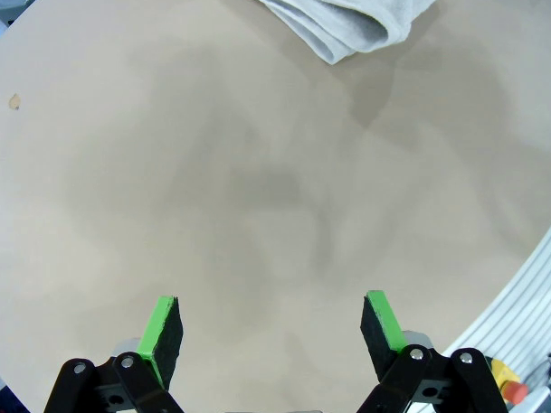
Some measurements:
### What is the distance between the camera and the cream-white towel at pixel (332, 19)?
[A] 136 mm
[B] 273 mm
[B]

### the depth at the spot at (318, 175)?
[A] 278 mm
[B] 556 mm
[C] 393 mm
[A]

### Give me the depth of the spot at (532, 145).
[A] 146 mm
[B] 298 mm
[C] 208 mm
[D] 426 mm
[B]

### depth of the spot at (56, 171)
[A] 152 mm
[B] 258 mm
[B]

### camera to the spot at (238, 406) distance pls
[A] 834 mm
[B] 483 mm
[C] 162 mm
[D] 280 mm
[D]

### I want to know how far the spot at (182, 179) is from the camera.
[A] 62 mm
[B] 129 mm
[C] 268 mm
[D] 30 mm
[C]

